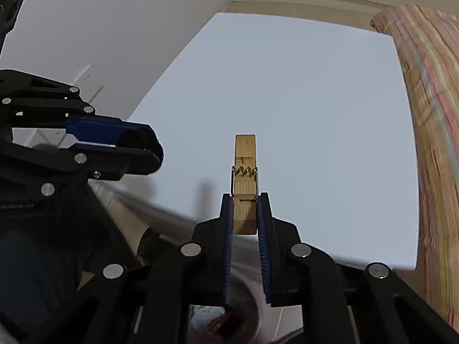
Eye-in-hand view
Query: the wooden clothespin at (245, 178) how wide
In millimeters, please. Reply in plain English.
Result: The width of the wooden clothespin at (245, 178) is 14 millimetres.
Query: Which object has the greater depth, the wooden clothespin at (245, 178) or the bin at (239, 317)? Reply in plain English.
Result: Depth comparison of the wooden clothespin at (245, 178) and the bin at (239, 317): the farther is the bin.
